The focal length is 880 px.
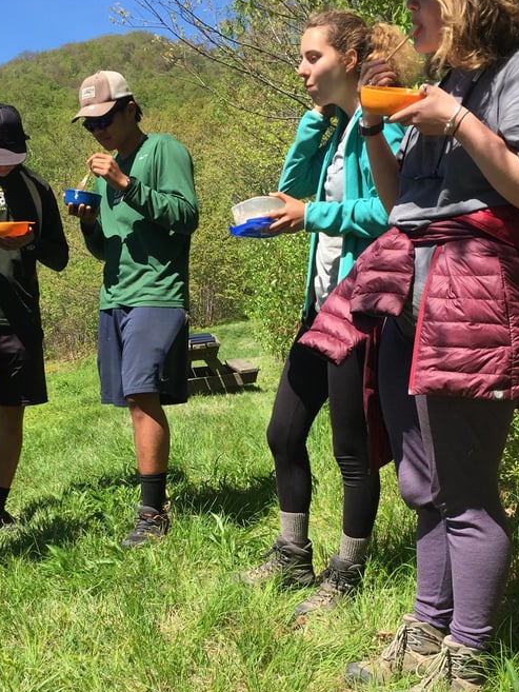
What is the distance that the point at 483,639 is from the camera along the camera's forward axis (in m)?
2.38

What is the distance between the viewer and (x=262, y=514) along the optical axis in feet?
13.8

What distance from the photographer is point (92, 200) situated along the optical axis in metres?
4.10

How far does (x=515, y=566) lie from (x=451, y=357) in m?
1.29

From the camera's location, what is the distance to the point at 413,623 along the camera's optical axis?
101 inches

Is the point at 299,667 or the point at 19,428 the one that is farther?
the point at 19,428

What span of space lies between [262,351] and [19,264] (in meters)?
11.0

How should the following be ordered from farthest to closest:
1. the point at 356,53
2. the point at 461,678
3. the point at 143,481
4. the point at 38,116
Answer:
the point at 38,116
the point at 143,481
the point at 356,53
the point at 461,678

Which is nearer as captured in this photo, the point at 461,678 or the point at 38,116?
the point at 461,678

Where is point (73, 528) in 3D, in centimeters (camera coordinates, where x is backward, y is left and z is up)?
(-416, 91, -89)

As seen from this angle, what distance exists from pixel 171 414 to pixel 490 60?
7.03 meters

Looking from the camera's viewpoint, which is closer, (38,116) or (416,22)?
(416,22)

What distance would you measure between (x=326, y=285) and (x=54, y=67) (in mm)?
77523

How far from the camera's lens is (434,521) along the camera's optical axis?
8.47 feet

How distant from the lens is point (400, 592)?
120 inches

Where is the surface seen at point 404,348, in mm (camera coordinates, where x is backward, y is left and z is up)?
(-2599, -423, -10)

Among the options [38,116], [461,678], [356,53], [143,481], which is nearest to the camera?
[461,678]

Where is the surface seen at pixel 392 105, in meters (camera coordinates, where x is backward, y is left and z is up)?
(-2.20, -0.32, 0.57)

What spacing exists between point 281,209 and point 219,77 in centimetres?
741

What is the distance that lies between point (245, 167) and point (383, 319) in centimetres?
2087

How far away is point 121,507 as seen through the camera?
173 inches

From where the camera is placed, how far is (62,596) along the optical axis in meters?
3.25

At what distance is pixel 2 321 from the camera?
4.50 meters
